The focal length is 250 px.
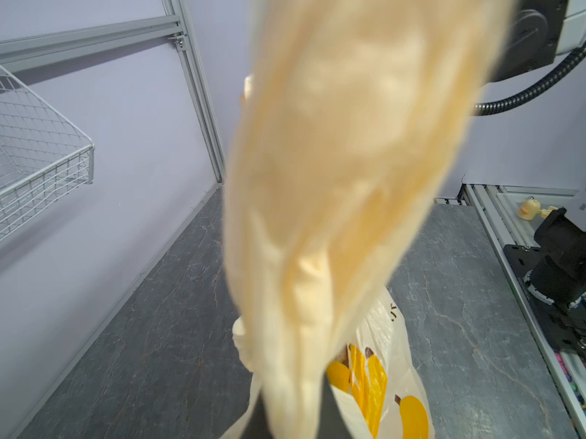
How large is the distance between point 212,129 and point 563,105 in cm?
84.5

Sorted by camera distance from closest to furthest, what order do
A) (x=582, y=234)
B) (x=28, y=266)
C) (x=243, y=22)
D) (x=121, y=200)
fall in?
(x=582, y=234), (x=28, y=266), (x=121, y=200), (x=243, y=22)

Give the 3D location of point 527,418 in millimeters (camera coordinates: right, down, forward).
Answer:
(294, 233, 315)

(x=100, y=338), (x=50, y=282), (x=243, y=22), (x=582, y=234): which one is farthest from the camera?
(x=243, y=22)

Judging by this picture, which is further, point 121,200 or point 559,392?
point 121,200

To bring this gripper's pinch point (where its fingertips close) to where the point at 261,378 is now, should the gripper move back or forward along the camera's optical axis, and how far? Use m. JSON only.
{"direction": "back", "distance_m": 0.022}

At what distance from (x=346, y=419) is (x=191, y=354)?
1.365 feet

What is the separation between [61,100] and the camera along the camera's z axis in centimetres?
38.3

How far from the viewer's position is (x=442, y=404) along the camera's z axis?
33.1 centimetres

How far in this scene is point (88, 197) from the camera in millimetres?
438

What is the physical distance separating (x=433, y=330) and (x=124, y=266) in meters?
0.593

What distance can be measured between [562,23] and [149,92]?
0.644 meters

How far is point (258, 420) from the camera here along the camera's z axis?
0.065m

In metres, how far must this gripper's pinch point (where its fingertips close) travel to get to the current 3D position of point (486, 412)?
0.384

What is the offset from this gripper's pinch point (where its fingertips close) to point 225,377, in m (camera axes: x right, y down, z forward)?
(-0.100, 0.174, 0.280)

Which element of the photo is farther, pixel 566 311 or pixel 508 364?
pixel 566 311

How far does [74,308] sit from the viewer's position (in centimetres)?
42.7

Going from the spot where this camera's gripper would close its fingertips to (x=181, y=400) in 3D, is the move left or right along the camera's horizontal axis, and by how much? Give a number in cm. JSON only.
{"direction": "left", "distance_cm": 15.9}

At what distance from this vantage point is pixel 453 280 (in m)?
0.467

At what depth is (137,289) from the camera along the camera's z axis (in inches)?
20.01

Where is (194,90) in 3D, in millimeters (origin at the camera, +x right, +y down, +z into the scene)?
(-268, -329, 666)

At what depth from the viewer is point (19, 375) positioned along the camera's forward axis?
361 mm

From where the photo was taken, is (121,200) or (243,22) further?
(243,22)

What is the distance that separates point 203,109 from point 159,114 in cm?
14.9

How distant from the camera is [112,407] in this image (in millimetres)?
359

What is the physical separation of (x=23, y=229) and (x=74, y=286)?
0.117 meters

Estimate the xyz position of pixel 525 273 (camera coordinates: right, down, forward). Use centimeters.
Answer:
(42.5, 9.2, 45.7)
